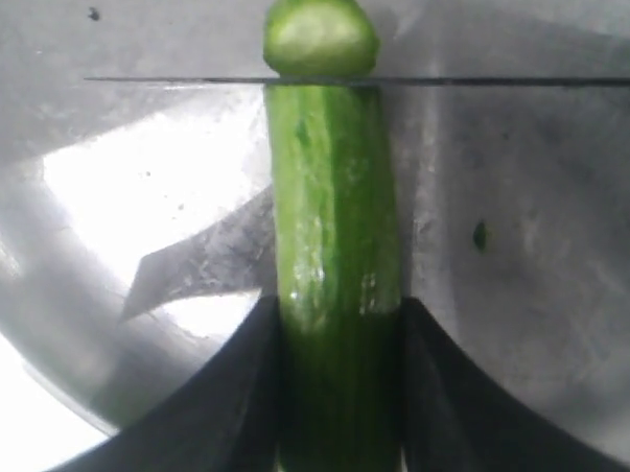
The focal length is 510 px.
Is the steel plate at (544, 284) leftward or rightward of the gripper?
right
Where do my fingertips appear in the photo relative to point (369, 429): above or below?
above
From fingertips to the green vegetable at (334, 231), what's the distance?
3.6 centimetres
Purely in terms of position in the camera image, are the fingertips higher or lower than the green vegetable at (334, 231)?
lower
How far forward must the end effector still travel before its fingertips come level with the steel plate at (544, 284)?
1.4 centimetres
